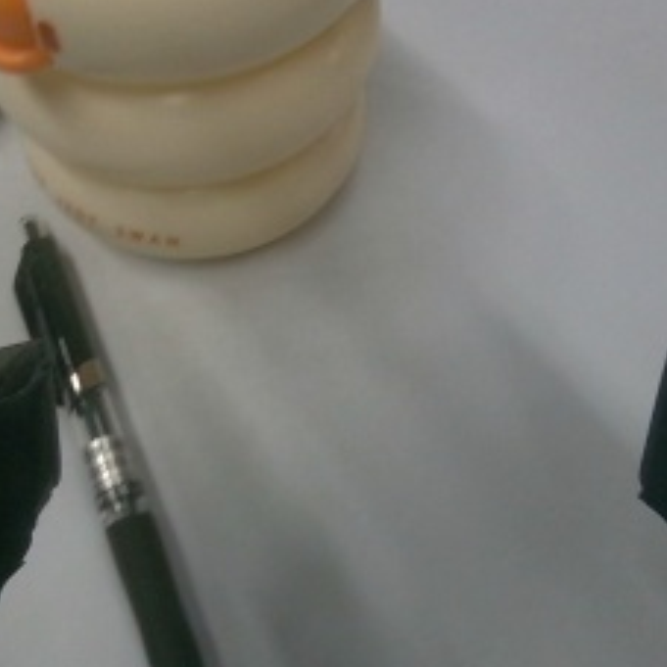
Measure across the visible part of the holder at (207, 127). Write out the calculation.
Actual size: about 9.0 cm
Opposite edges: (13, 121), (362, 121)
Apparent size = 362 - 13 = 349 px
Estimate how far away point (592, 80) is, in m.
0.227
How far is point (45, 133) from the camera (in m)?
0.143
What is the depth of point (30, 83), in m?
0.132
